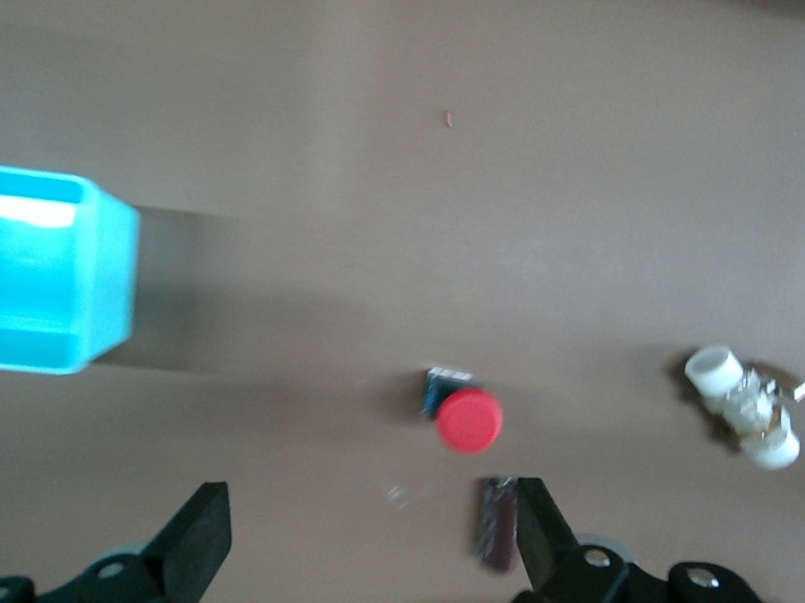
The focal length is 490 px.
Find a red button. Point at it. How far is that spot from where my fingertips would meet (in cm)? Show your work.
Where the fingertips would meet: at (375, 491), depth ≈ 16.4 cm
Red button: at (471, 413), depth ≈ 30.3 cm
Forward = object depth - fingertip depth = 30.3 - 16.4 = 13.9 cm
Right of the fingertips ≈ 5.0 cm
Down from the fingertips ≈ 0.4 cm
Distance = √(forward² + right² + down²) = √(13.9² + 5.0² + 0.4²) = 14.8 cm
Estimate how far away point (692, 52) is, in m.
0.364
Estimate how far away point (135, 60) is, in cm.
32.3
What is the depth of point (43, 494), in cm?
34.6
